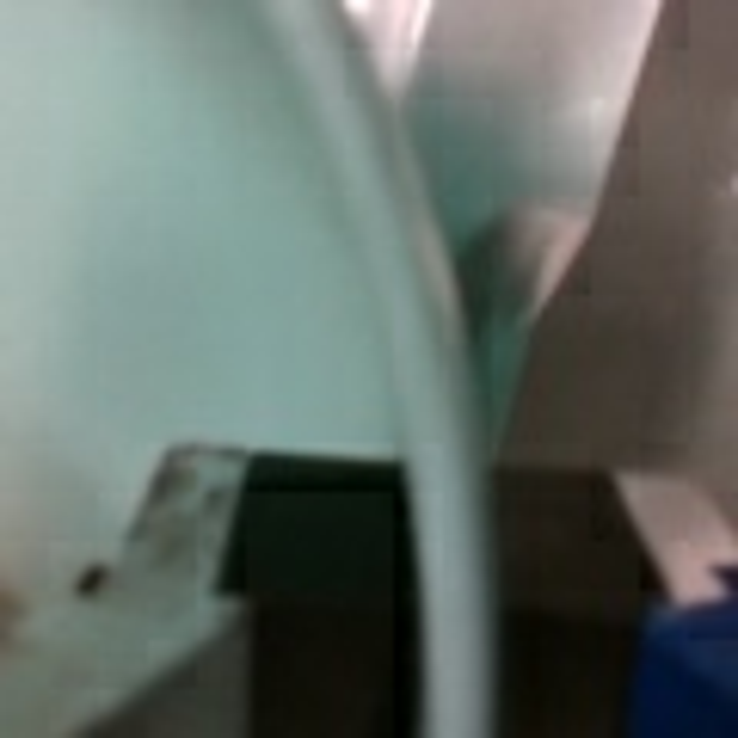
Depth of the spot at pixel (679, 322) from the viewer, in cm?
About 16.3cm
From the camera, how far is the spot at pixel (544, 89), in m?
About 0.165m
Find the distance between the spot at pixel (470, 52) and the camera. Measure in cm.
About 16.9cm
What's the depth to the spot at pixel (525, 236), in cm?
About 16.8cm
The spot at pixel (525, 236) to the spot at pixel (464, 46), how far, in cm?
About 3.6cm
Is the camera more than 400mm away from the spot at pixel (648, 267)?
No
